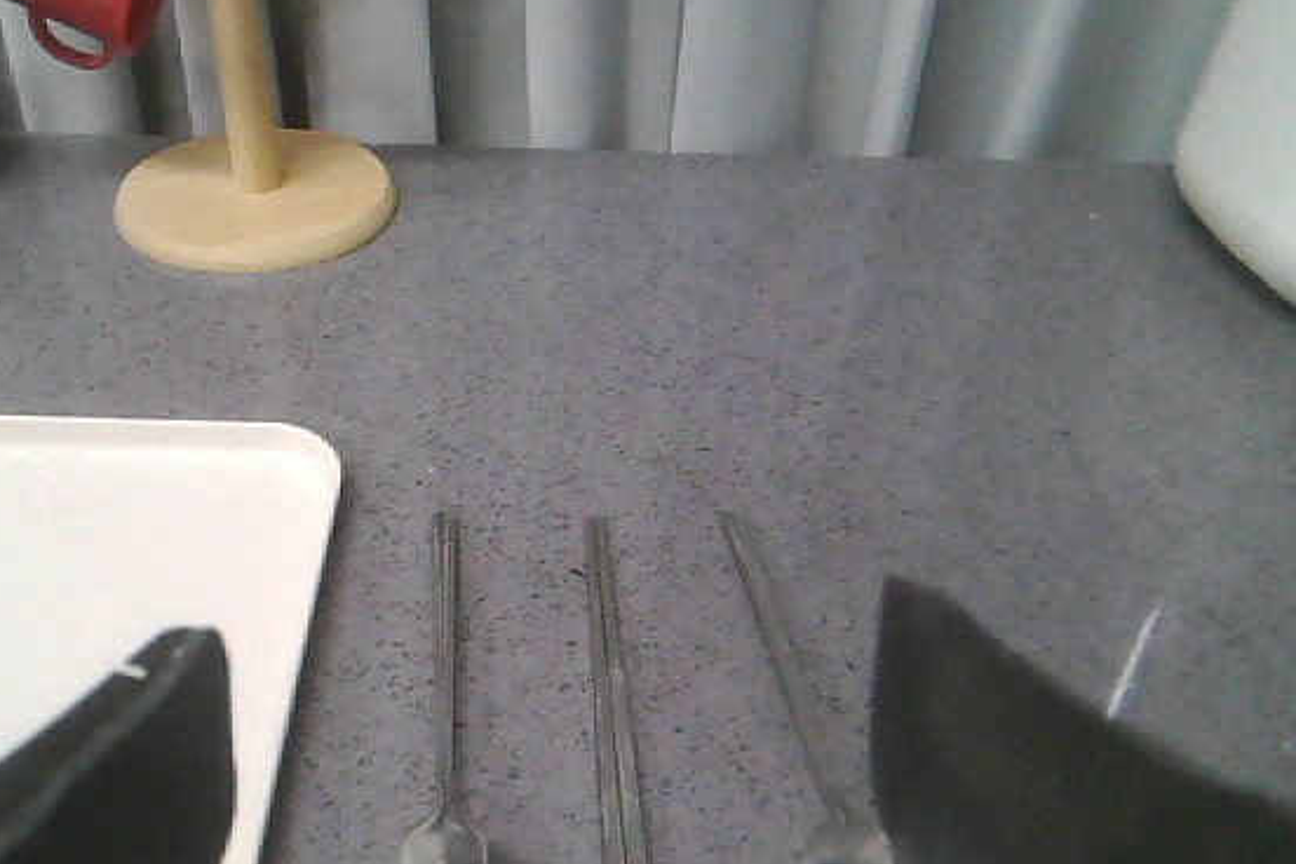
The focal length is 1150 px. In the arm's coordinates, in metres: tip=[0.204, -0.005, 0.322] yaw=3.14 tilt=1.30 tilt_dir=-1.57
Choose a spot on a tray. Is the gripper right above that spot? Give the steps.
Tray: pixel (31, 602)
Spot straight below the gripper: below the image
Error right in the image ≈ -0.185 m
Error up in the image ≈ 0.210 m
Image right, in the arm's axes = (cos(yaw), sin(yaw)) = (cos(3.14), sin(3.14)) = (-1.000, 0.002)
Image up, in the arm's axes = (-sin(yaw), cos(yaw)) = (-0.002, -1.000)
Move = error right × image right + error up × image up = -0.185 × (-1.000, 0.002) + 0.210 × (-0.002, -1.000) = (0.185, -0.210) m
Target = tip + move = (0.204, -0.005) + (0.185, -0.210) = (0.389, -0.215) m
Distance to move = √(0.185² + (-0.210)²) = 0.280 m
Lined up (within 0.02 m)? 0.280 ≥ 0.02, so no
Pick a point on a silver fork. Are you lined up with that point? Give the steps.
Silver fork: pixel (444, 743)
Spot straight below the gripper: below the image
Error right in the image ≈ -0.038 m
Error up in the image ≈ 0.154 m
Image right, in the arm's axes = (cos(yaw), sin(yaw)) = (cos(3.14), sin(3.14)) = (-1.000, 0.002)
Image up, in the arm's axes = (-sin(yaw), cos(yaw)) = (-0.002, -1.000)
Move = error right × image right + error up × image up = -0.038 × (-1.000, 0.002) + 0.154 × (-0.002, -1.000) = (0.038, -0.154) m
Target = tip + move = (0.204, -0.005) + (0.038, -0.154) = (0.242, -0.159) m
Distance to move = √(0.038² + (-0.154)²) = 0.159 m
Lined up (within 0.02 m)? 0.159 ≥ 0.02, so no
